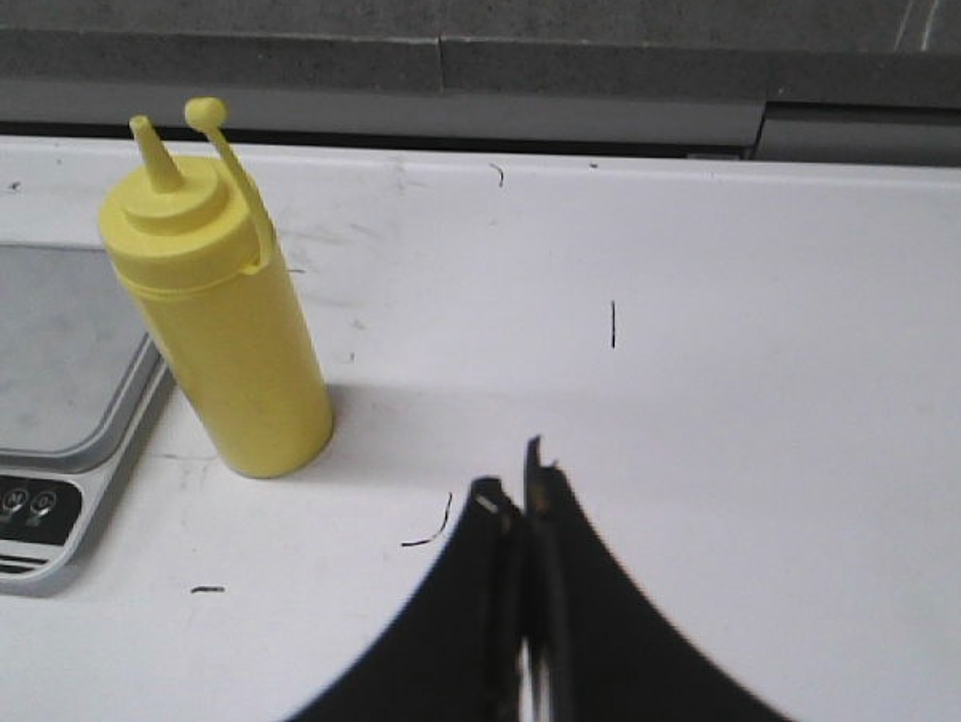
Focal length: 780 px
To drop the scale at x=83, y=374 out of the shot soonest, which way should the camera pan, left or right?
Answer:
right
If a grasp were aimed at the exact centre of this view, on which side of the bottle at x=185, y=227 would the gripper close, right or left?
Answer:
right
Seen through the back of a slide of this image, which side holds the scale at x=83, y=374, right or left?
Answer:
right
